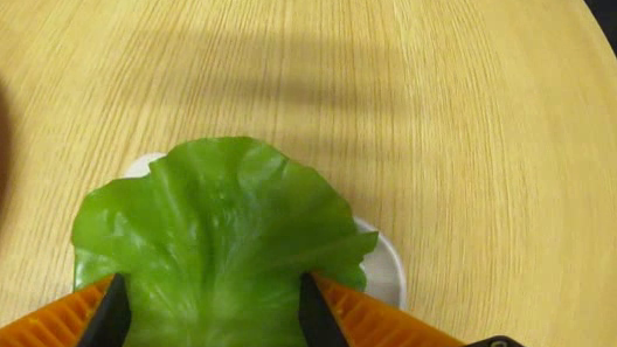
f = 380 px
Tell me if the point at (201, 77) is nearer to the camera than 90 millimetres.
no

Tell me if the green leaf located at (212, 243) is nearer to the camera than 200 millimetres.
yes

Tell me if the point at (359, 212) is nearer to the camera than 100 millimetres.
no

